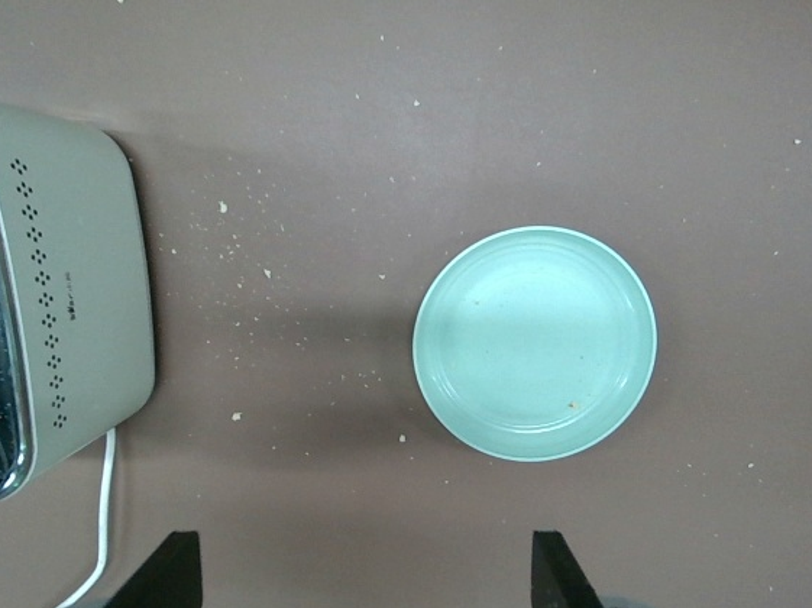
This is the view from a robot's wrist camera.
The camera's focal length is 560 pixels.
Which direction, right or left, would a robot push the crumb-dotted blue plate at pixel (536, 335) to get it to the toaster? -> left
In the robot's view, is the crumb-dotted blue plate at pixel (536, 335) narrower than 40 cm? Return a boolean. -> true
